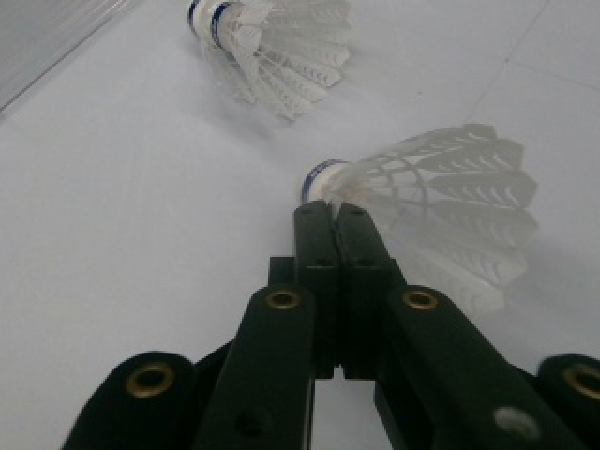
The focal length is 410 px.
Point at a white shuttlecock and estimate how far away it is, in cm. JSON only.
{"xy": [274, 51], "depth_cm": 23.3}
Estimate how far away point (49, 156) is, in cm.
22.9
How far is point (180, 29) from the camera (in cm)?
26.3
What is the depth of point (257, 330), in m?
0.065
